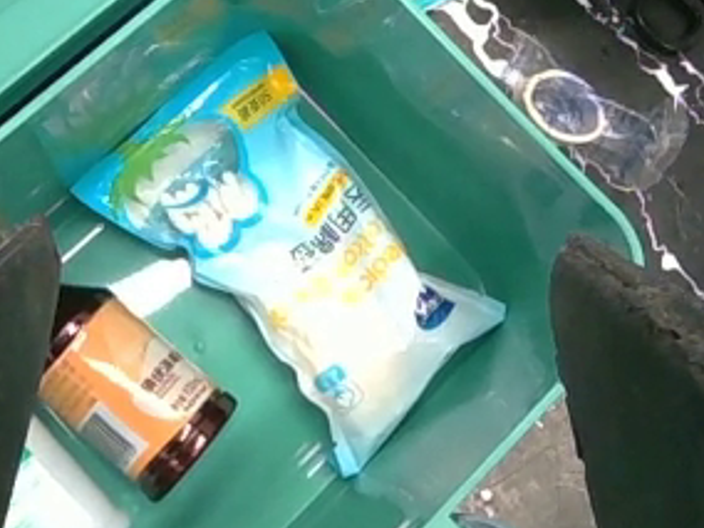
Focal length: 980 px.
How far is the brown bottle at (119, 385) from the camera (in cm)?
31.9
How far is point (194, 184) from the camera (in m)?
0.36
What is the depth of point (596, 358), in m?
0.12
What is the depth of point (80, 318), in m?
0.33
